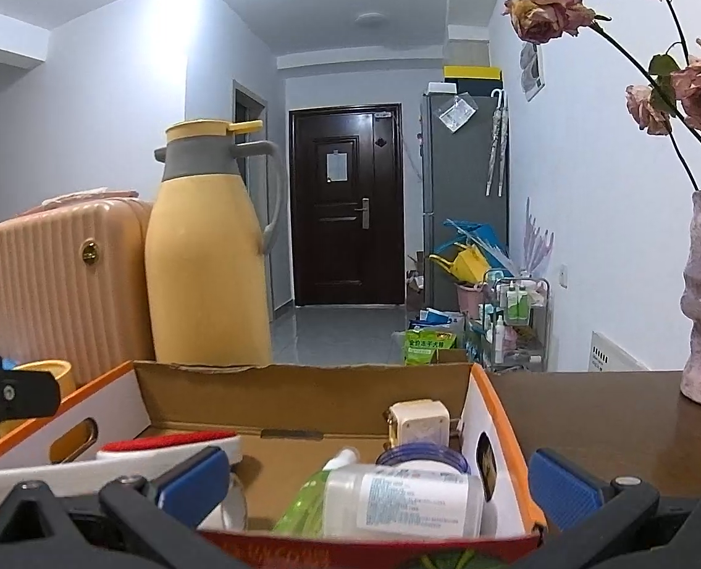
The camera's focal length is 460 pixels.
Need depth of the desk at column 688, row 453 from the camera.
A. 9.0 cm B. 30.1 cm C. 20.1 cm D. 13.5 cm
B.
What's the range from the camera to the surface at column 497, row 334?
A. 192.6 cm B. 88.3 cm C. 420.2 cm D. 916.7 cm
A.
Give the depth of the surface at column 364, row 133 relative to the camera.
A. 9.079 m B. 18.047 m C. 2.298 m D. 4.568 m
D.
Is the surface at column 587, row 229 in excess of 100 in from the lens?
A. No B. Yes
A.
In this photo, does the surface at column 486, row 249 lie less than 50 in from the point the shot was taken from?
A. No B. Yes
A.
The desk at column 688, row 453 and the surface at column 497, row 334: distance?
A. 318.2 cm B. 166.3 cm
B.
